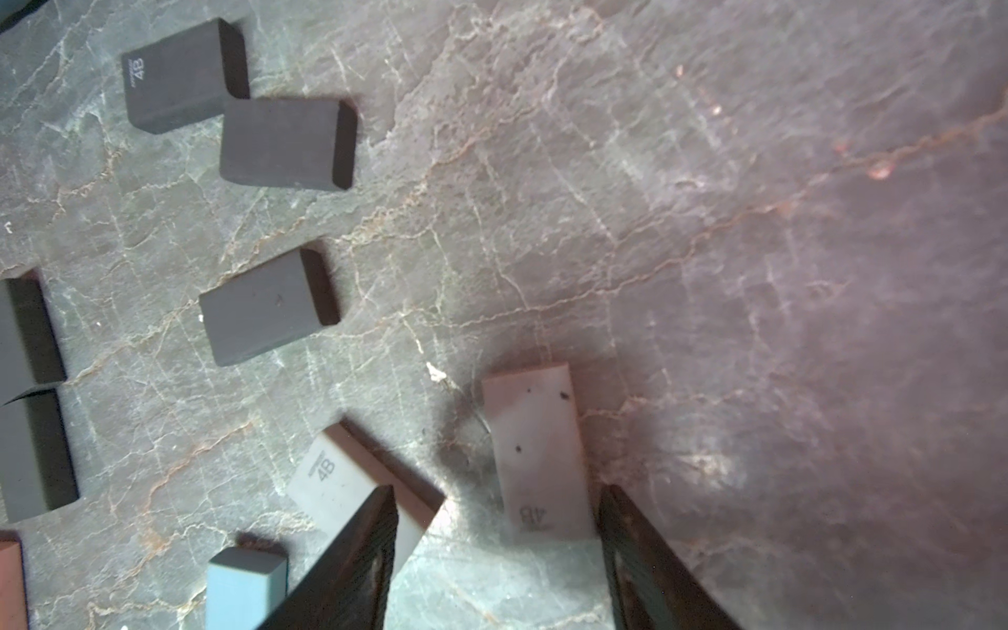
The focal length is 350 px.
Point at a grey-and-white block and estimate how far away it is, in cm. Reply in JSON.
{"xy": [289, 140], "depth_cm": 11.3}
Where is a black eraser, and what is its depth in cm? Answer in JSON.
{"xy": [184, 75], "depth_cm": 12.3}
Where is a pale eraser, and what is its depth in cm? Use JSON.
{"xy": [529, 405], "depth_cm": 10.0}
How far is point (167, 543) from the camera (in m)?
0.139
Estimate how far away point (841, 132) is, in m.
0.089
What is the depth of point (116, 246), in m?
0.143
